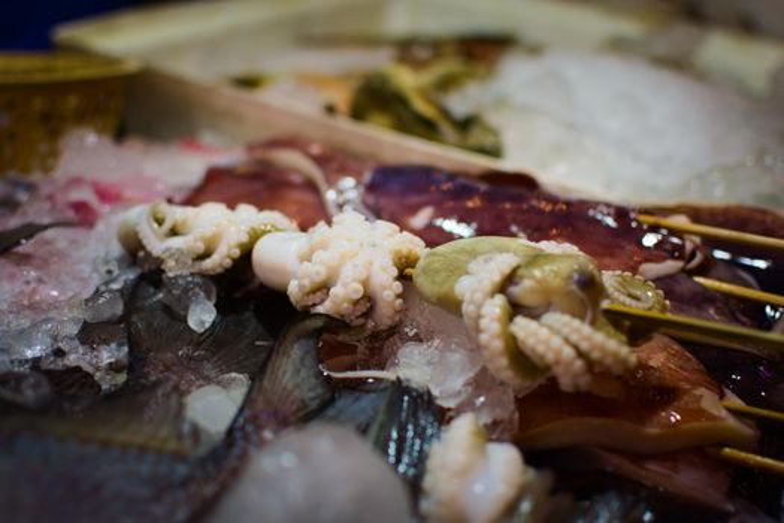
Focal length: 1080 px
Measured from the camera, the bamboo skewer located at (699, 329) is 296 millimetres away.
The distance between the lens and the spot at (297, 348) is 316 millimetres.
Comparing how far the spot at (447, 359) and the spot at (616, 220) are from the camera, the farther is the spot at (616, 220).
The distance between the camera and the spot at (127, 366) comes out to 322 millimetres.
